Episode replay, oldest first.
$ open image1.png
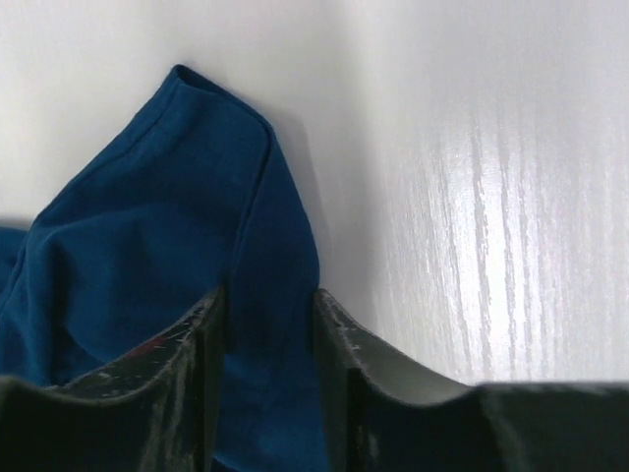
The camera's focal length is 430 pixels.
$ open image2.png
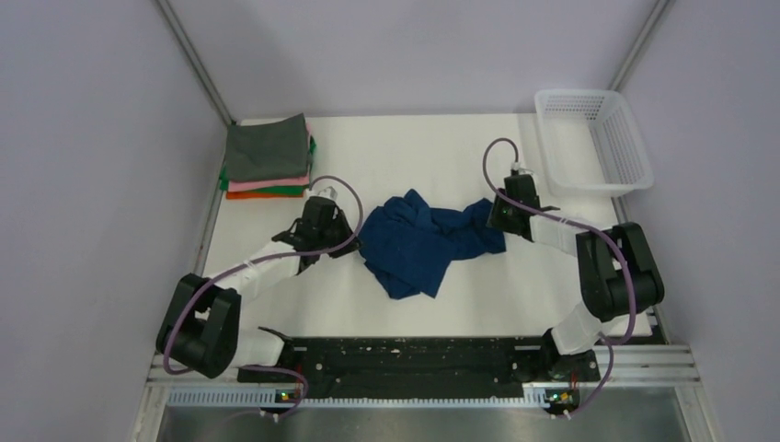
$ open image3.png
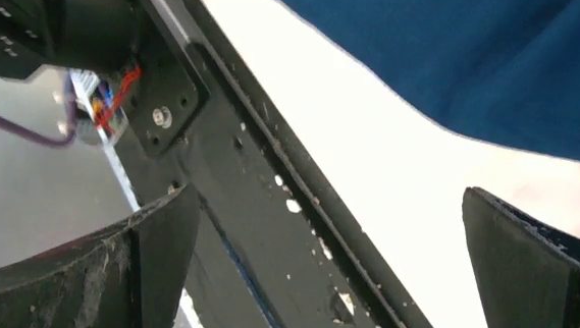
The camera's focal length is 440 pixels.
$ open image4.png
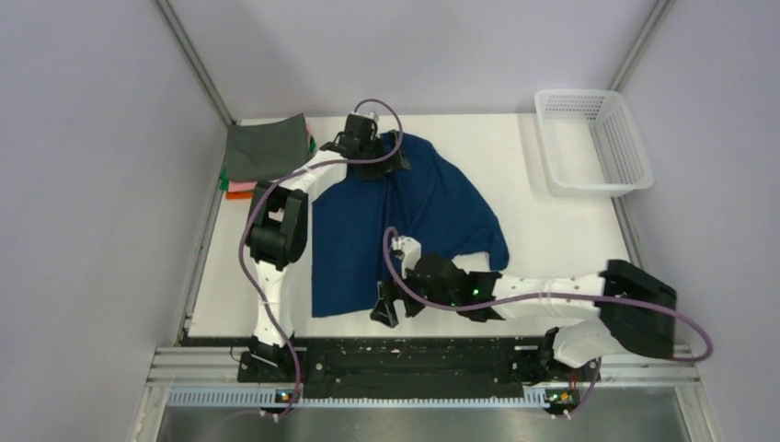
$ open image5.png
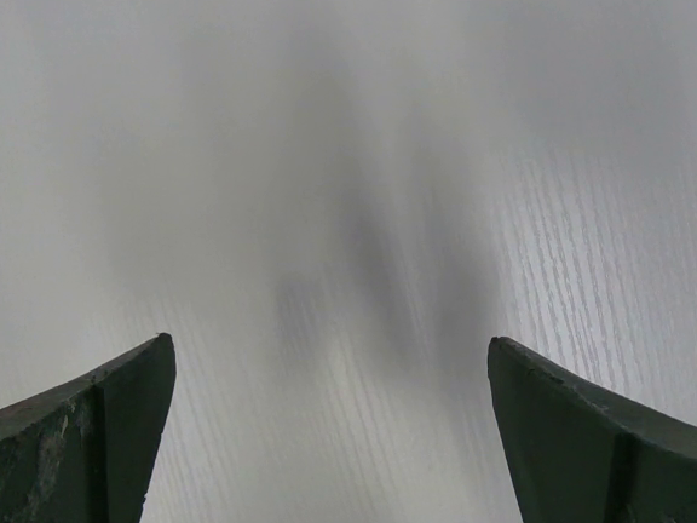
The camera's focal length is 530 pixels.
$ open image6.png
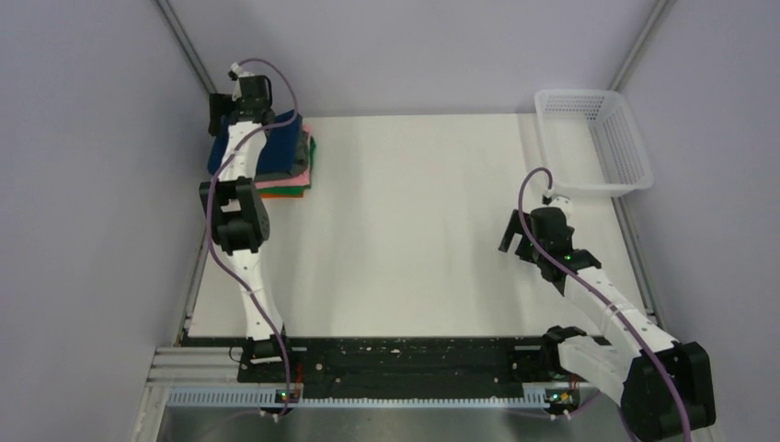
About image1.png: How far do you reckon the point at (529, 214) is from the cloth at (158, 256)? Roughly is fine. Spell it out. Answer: Twelve centimetres
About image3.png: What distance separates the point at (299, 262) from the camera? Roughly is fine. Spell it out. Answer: Twenty-six centimetres
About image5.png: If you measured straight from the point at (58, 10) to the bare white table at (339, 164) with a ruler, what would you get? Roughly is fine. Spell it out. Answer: Fourteen centimetres
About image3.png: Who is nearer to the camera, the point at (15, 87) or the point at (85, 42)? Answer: The point at (85, 42)
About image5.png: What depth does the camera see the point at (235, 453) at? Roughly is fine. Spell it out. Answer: Twenty-two centimetres
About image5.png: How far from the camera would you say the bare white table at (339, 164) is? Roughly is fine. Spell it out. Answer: Twenty-one centimetres
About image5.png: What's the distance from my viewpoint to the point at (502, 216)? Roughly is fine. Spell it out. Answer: Twenty centimetres
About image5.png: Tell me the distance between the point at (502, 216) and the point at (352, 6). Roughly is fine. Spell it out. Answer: Ten centimetres
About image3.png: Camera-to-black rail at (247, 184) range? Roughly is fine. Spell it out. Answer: Twenty-nine centimetres
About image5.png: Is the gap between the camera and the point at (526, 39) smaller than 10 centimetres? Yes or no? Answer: No
